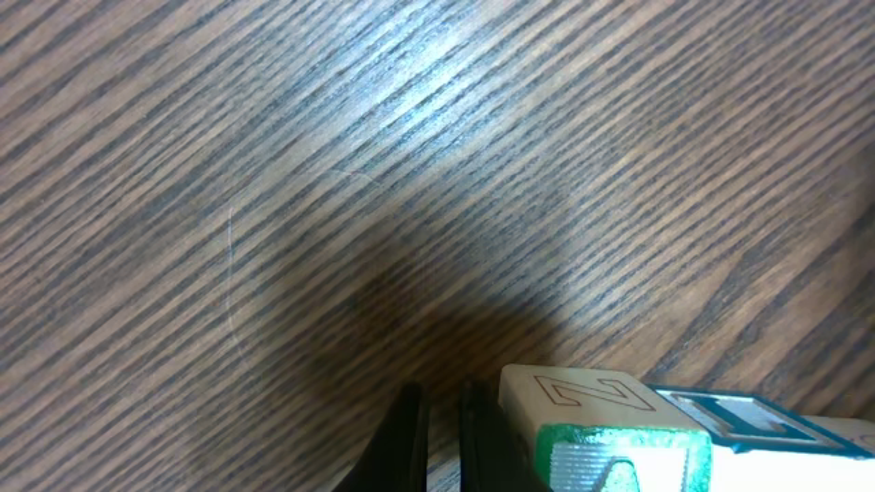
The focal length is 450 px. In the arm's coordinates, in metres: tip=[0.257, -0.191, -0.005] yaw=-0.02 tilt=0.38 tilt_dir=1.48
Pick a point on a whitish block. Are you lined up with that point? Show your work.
Whitish block: pixel (611, 442)
Spot straight below the gripper: (434, 394)
Gap right in the image ≈ 0.028 m
Gap up in the image ≈ 0.006 m (as if seen from straight overhead; perspective puts the point's pixel below the landing spot)
Image right, in the arm's axes = (cos(yaw), sin(yaw)) = (cos(-0.02), sin(-0.02)) = (1.000, -0.020)
Image up, in the arm's axes = (-sin(yaw), cos(yaw)) = (0.020, 1.000)
Move = gap right · image right + gap up · image up = 0.028 · (1.000, -0.020) + 0.006 · (0.020, 1.000) = (0.028, 0.005) m
Goal = tip + move = (0.257, -0.191) + (0.028, 0.005) = (0.285, -0.186) m
Distance to move = √(0.028² + 0.005²) = 0.028 m
Lined up (within 0.02 m)? 0.028 ≥ 0.02, so no
